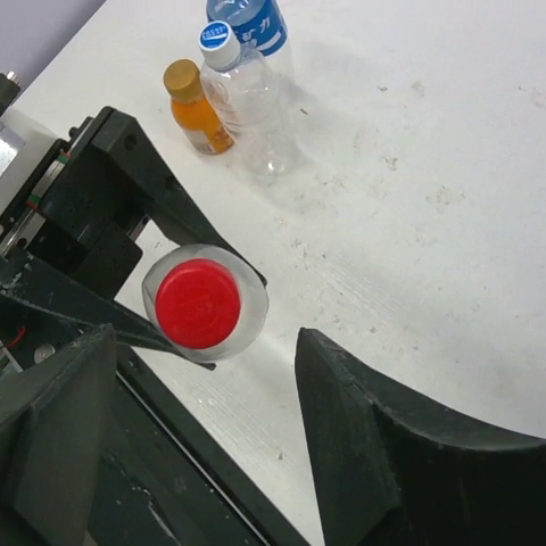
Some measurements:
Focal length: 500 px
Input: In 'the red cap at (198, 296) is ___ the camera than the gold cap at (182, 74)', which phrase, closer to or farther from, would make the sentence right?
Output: Closer to
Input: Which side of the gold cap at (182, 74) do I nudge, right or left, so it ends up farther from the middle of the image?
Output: Right
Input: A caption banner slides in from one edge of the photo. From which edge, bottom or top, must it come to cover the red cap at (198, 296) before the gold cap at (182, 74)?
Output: Bottom
